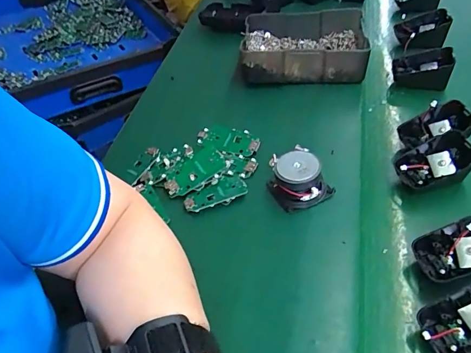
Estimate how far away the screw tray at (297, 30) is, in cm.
53.5
